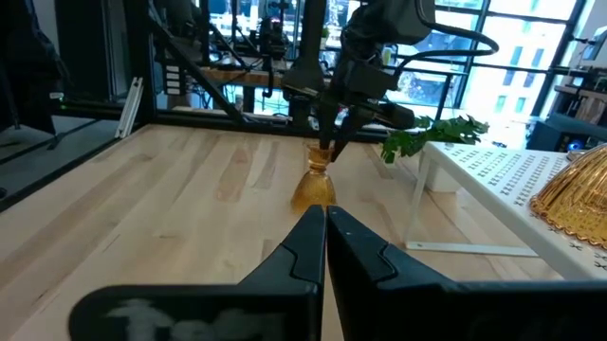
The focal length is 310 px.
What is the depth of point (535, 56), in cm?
348.5
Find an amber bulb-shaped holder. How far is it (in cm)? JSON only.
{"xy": [315, 190], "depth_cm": 42.6}
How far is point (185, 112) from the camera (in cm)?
77.6
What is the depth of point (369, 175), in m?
0.590
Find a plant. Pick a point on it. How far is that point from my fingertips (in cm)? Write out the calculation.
Where the fingertips would meet: pixel (332, 222), depth: about 10.9 cm
Plant: pixel (456, 131), depth: about 48.5 cm
Ahead = object depth - fingertip depth = 48.5 - 10.9 = 37.6 cm
Right of the fingertips: about 23.2 cm
Down from the fingertips: about -7.9 cm
Distance = sqrt(ahead^2 + right^2 + down^2) = sqrt(37.6^2 + 23.2^2 + (-7.9)^2) = 44.9 cm
